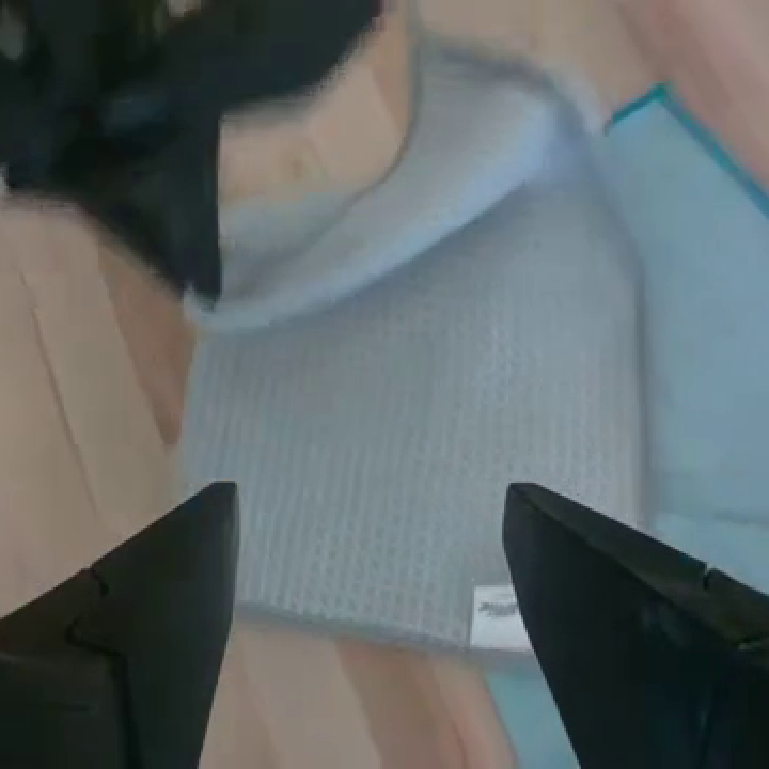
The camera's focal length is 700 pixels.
<question>Gripper-to-small white tag alignment offset, please. Reply in plain English.</question>
<answer>The lateral and vertical move bringing the gripper in line with the small white tag is 7.2 centimeters right and 14.9 centimeters down.</answer>
<question>Compute the depth of the small white tag in camera coordinates. Reply in plain English.</question>
<answer>From the lens, the small white tag is about 30.4 centimeters away.</answer>
